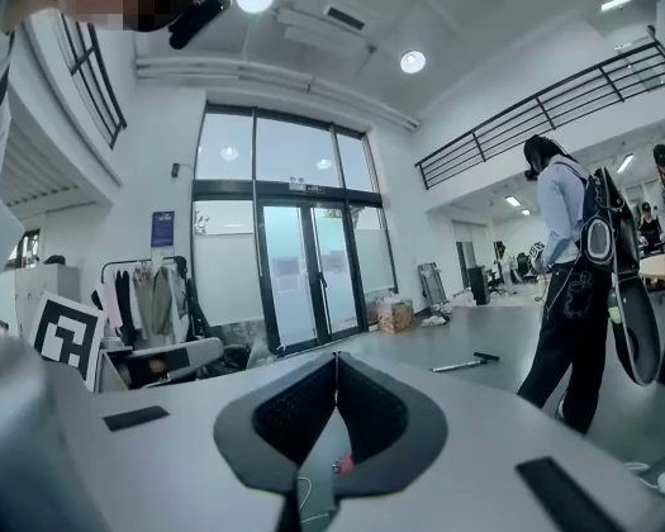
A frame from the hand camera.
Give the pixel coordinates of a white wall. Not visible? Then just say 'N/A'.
(399, 223)
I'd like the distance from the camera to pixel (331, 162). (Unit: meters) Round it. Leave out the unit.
3.7
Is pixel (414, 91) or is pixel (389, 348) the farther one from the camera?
pixel (414, 91)
